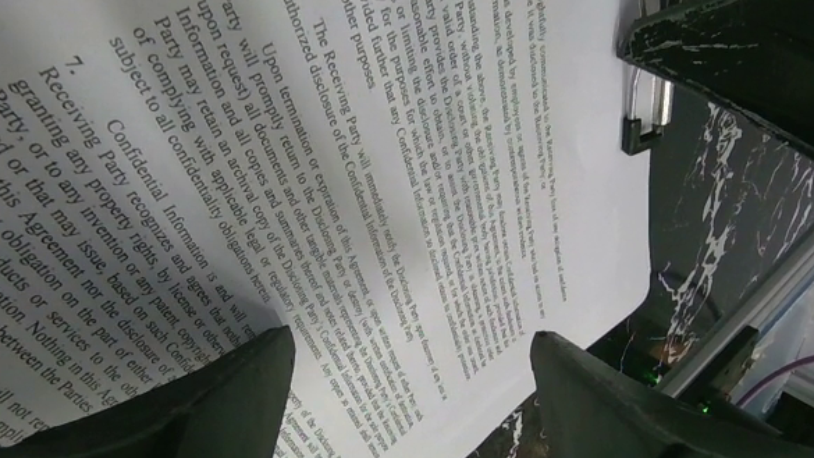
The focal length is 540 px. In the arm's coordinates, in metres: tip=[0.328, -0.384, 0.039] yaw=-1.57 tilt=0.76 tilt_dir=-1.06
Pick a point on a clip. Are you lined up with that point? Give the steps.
Clip: at (646, 85)
Going straight down, the gripper lands at: (360, 303)
Error right in the picture: about 0.122 m
Error up in the picture: about 0.052 m
Picture right, in the arm's axes = (cos(yaw), sin(yaw)) = (cos(-1.57), sin(-1.57)) = (0.001, -1.000)
Picture up, in the arm's axes = (-sin(yaw), cos(yaw)) = (1.000, 0.001)
Move = error right * picture right + error up * picture up = 0.122 * (0.001, -1.000) + 0.052 * (1.000, 0.001) = (0.052, -0.122) m
Goal = tip + move = (0.328, -0.384) + (0.052, -0.122) = (0.380, -0.506) m
Length of the move = sqrt(0.052^2 + (-0.122)^2) = 0.133 m
Lined up (within 0.02 m)? 0.133 >= 0.02, so no
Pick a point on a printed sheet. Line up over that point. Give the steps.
Printed sheet: at (386, 138)
Going straight down, the gripper lands at: (360, 303)
Error right in the picture: about 0.009 m
Error up in the picture: about 0.049 m
Picture right, in the arm's axes = (cos(yaw), sin(yaw)) = (cos(-1.57), sin(-1.57)) = (0.001, -1.000)
Picture up, in the arm's axes = (-sin(yaw), cos(yaw)) = (1.000, 0.001)
Move = error right * picture right + error up * picture up = 0.009 * (0.001, -1.000) + 0.049 * (1.000, 0.001) = (0.049, -0.009) m
Goal = tip + move = (0.328, -0.384) + (0.049, -0.009) = (0.377, -0.393) m
Length of the move = sqrt(0.049^2 + (-0.009)^2) = 0.050 m
Lined up already (within 0.02 m)? 0.050 >= 0.02, so no
